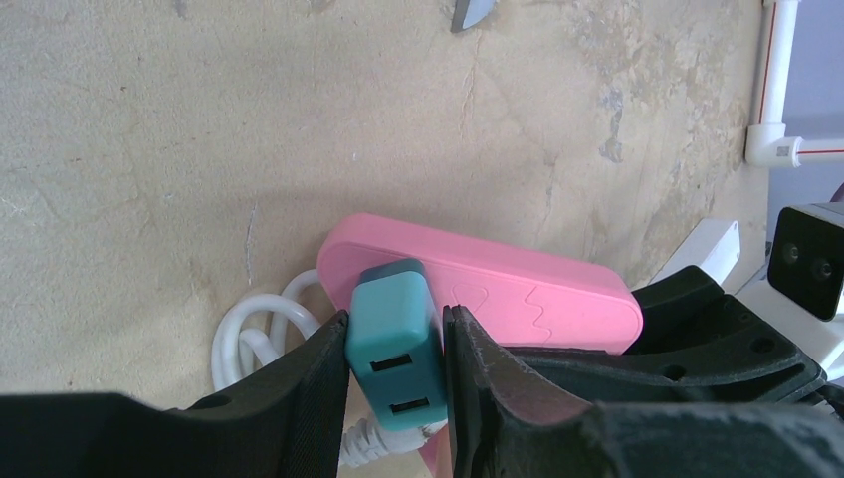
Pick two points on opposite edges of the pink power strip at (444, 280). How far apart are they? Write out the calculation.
True span ≈ 13.1 cm
Endpoints: (319, 254), (641, 323)
Span in pixels = √((641 − 319)² + (323 − 254)²) = 329 px
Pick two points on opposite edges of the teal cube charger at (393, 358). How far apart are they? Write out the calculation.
True span ≈ 5.6 cm
Endpoints: (386, 265), (400, 429)
Span in pixels = √((400 − 386)² + (429 − 265)²) = 165 px
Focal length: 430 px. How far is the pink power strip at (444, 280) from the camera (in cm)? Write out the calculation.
Distance from the camera = focal length × true span ÷ span in pixels = 430 × 13.1 ÷ 329 = 17.1 cm
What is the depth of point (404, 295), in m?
0.14
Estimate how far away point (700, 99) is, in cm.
41.5
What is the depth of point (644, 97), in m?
0.36
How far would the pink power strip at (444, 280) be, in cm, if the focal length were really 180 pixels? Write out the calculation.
Distance from the camera = focal length × true span ÷ span in pixels = 180 × 13.1 ÷ 329 = 7.2 cm
